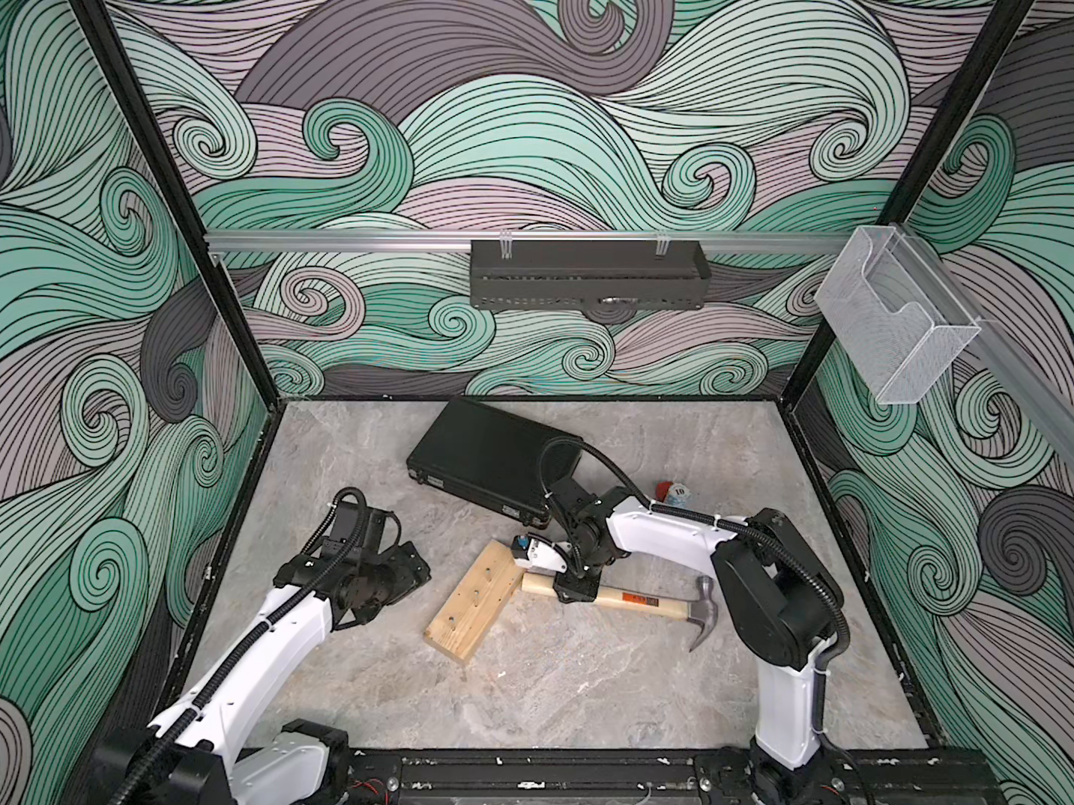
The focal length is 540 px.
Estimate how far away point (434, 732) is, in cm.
79.5
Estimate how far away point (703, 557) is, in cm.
56.5
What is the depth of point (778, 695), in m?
0.585
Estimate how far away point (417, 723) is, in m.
0.803
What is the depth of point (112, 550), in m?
0.783
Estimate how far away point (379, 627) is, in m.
0.897
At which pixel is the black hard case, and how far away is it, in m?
(480, 452), 1.296 m
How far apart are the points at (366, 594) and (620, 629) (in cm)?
43.7
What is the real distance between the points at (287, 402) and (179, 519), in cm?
39.2
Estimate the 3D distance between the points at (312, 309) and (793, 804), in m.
1.122
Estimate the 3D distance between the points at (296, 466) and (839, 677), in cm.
103.3
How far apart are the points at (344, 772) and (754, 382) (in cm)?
111.5
